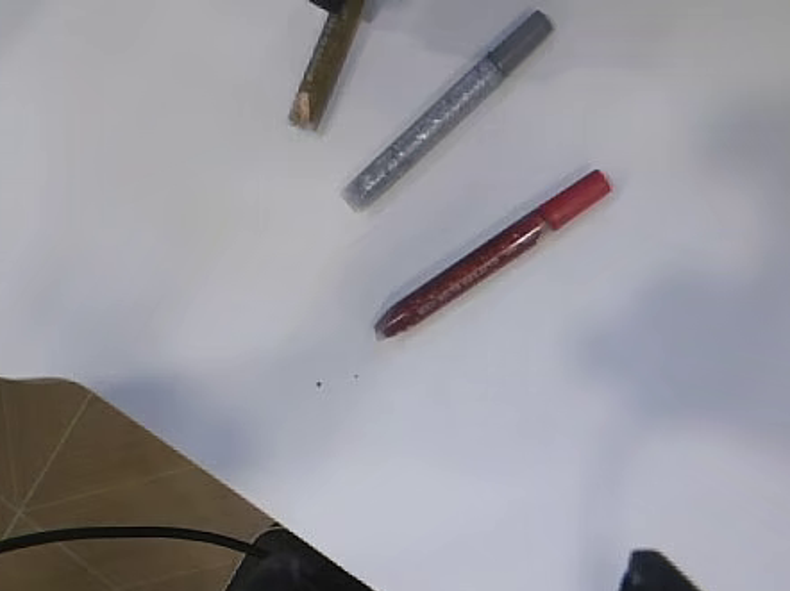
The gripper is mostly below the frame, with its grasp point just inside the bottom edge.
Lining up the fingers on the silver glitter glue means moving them 2 centimeters to the right and 4 centimeters up.
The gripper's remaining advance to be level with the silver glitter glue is 35 centimeters.
